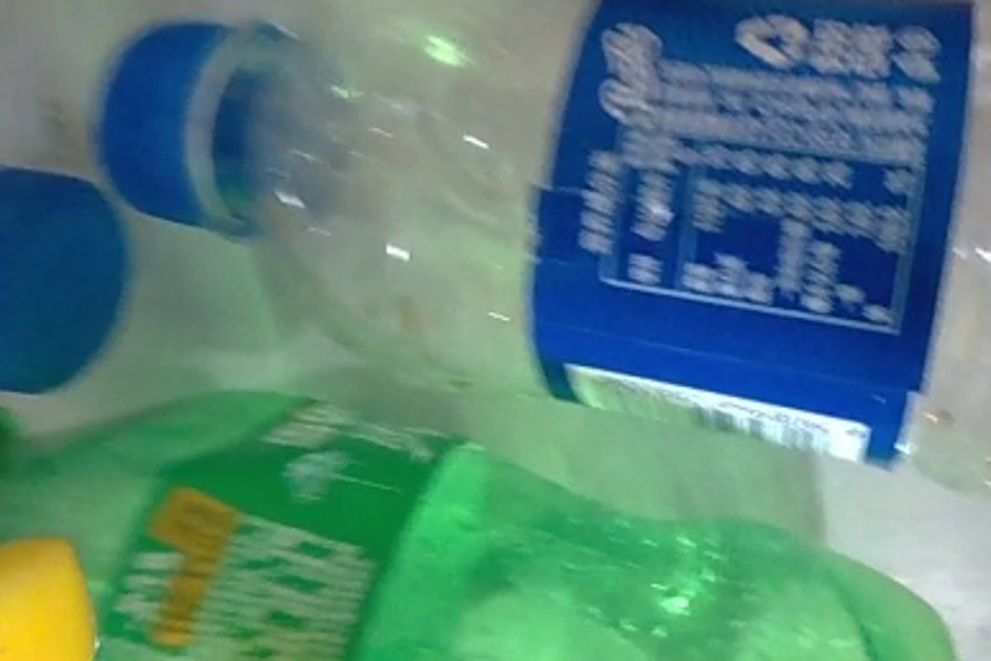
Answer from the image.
From the hand camera, give the blue-capped bottle's vertical offset from the gripper centerline.
up by 3.0 centimetres
What left-right shift would put the TCP in line with the blue-capped bottle?
right by 1.7 centimetres
Could you estimate how far the blue-capped bottle is from the camera?
about 10.1 centimetres
